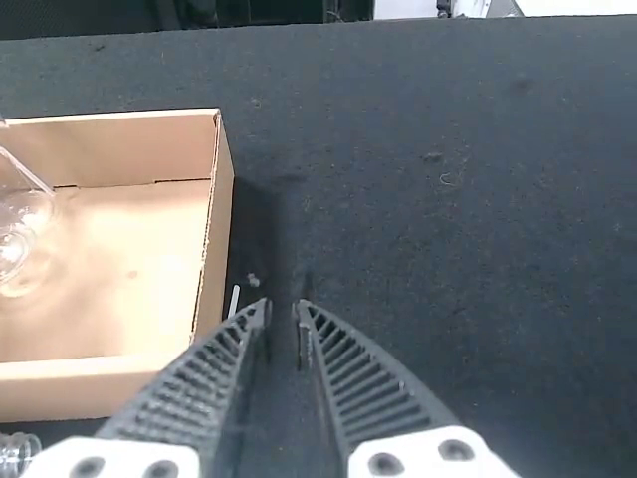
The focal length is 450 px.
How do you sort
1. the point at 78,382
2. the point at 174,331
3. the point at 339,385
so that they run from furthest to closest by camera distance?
1. the point at 174,331
2. the point at 78,382
3. the point at 339,385

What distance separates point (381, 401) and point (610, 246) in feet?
0.793

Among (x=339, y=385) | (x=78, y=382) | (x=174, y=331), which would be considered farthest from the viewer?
(x=174, y=331)

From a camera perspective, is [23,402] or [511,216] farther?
[511,216]

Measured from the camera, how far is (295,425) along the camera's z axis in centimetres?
22.0

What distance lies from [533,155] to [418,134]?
0.081 m

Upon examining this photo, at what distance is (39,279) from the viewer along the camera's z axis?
0.912ft

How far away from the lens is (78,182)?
318mm

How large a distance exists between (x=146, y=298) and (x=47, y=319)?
58mm

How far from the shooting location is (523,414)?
21.9 centimetres

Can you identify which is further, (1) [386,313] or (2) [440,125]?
(2) [440,125]

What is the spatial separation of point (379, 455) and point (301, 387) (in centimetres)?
15.7

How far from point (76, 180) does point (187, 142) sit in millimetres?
90

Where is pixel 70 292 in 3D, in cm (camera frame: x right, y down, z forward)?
(-14.5, 3.4, 27.2)

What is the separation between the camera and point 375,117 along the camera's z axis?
1.150ft

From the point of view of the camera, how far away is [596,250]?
0.878ft

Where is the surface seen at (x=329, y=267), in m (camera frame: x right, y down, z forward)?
(0.011, 0.019, 0.271)

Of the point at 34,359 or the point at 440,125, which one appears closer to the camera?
the point at 34,359

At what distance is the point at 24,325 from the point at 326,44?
12.79 inches

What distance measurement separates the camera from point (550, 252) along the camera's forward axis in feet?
0.888

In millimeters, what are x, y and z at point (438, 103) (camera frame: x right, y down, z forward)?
(99, -104, 355)

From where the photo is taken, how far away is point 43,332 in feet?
0.847

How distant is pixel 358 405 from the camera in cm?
9.2
